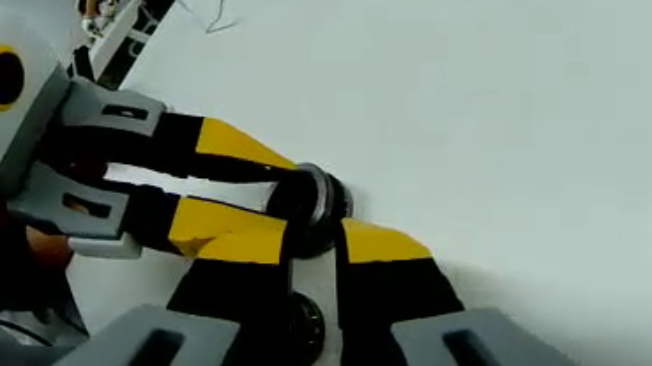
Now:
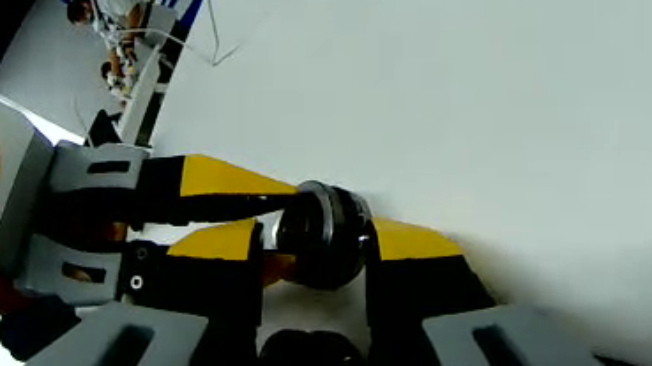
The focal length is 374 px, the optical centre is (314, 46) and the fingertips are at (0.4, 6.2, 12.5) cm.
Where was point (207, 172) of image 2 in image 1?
[223, 136]
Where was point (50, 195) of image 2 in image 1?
[59, 126]
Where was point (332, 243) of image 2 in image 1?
[318, 222]
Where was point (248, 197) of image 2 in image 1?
[254, 164]
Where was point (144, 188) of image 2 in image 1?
[158, 138]
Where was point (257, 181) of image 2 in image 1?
[264, 152]
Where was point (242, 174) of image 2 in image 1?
[252, 143]
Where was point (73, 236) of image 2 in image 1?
[68, 166]
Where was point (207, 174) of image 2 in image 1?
[223, 138]
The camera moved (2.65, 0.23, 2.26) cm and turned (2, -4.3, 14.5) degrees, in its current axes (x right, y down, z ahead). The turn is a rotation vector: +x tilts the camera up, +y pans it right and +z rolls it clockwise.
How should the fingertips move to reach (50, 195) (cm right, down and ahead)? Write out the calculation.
Match in image 1: (59, 126)
Lens distortion: too large to triangulate
Depth by eye ≈ 13.2 cm
Right of the camera ≈ -12.3 cm
Down from the camera ≈ 6.9 cm
Offset = (right, down, depth) - fingertips = (-12.3, 6.9, 13.2) - (0.4, 6.2, 12.5) = (-12.7, 0.7, 0.7) cm
Between the fingers? no
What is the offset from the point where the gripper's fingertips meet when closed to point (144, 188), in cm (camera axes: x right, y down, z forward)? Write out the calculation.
Match in image 1: (158, 138)
Lens distortion: too large to triangulate
Depth by eye ≈ 13.8 cm
Right of the camera ≈ -7.2 cm
Down from the camera ≈ 6.0 cm
Offset = (right, down, depth) - fingertips = (-7.2, 6.0, 13.8) - (0.4, 6.2, 12.5) = (-7.6, -0.2, 1.3) cm
Between the fingers? no
